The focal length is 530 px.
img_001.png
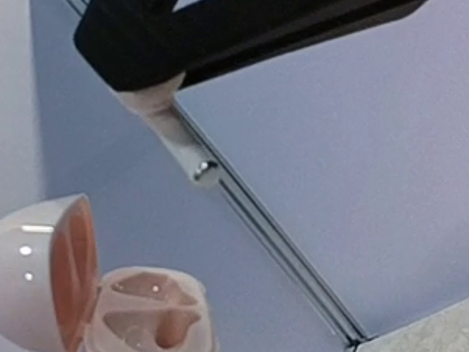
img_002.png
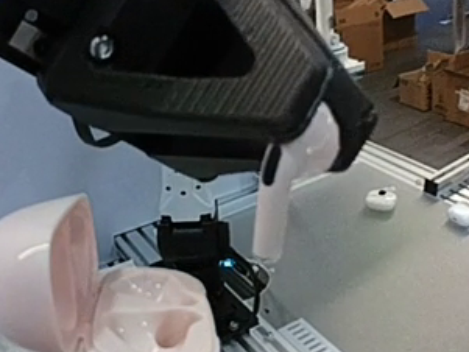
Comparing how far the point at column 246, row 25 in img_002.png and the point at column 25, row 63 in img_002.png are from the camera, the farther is the point at column 25, row 63 in img_002.png.
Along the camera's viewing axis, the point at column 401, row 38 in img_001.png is 694 mm out.
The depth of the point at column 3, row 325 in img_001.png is 68 mm.
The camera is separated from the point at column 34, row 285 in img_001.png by 66 mm.
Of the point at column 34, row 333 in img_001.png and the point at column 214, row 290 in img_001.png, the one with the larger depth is the point at column 214, row 290 in img_001.png.
